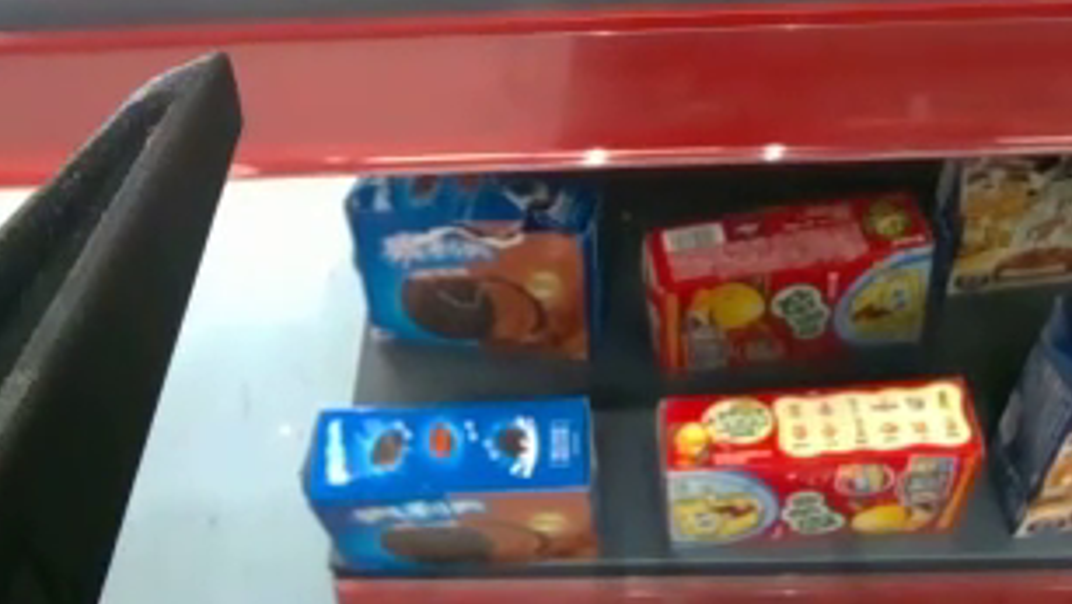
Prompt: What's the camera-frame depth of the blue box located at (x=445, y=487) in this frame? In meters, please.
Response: Close to 0.503m.

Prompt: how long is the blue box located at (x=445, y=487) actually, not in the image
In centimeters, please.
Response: That's around 12.8cm.

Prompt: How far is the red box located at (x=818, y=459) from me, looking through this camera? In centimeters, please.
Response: 50.4cm, roughly.

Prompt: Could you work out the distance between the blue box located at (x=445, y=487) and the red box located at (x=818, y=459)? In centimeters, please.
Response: About 16.5cm.

